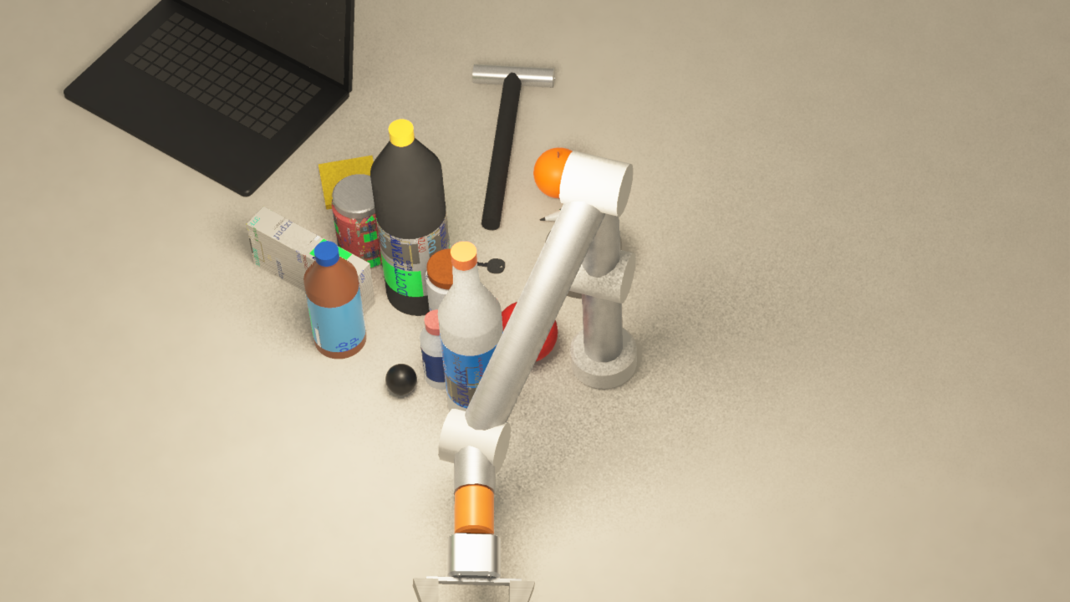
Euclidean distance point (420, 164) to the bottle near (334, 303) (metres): 0.21
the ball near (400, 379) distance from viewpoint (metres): 3.26
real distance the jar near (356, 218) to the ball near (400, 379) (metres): 0.22
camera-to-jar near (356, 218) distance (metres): 3.34
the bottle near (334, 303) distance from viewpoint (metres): 3.24
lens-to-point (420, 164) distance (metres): 3.18
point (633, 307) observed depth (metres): 3.36
